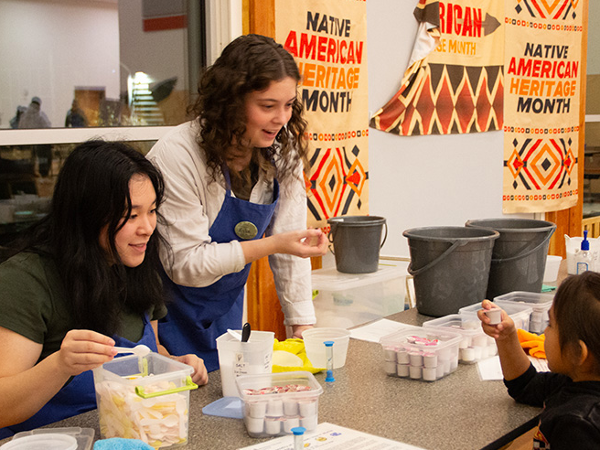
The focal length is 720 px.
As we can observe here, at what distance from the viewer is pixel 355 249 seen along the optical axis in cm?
308

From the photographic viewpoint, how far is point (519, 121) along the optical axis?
16.1ft

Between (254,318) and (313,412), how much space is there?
190 centimetres

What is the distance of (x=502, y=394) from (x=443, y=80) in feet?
9.17

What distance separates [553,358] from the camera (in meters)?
1.49

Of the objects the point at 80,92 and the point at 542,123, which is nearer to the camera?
the point at 80,92

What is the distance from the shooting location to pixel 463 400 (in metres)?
1.66

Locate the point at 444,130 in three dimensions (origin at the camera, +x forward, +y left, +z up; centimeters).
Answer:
(429, -87, 57)

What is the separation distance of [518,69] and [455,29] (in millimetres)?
850

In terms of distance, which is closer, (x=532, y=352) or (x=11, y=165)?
(x=532, y=352)

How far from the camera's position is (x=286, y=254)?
2348 millimetres

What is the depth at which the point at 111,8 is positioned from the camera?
2.90m

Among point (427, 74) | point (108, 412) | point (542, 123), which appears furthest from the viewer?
point (542, 123)

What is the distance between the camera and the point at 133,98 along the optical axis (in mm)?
3036

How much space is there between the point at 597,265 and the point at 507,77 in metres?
2.23

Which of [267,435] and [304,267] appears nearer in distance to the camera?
[267,435]

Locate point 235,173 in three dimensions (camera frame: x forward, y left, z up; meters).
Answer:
(2.22, 0.20, 0.16)

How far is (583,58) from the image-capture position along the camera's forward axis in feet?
18.3

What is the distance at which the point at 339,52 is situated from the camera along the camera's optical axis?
3505 mm

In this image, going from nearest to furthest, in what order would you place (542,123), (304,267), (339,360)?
1. (339,360)
2. (304,267)
3. (542,123)

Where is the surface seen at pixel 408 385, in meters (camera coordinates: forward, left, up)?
(1.76, -0.27, -0.39)

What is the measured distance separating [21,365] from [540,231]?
67.5 inches

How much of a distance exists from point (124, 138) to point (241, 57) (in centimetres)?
100
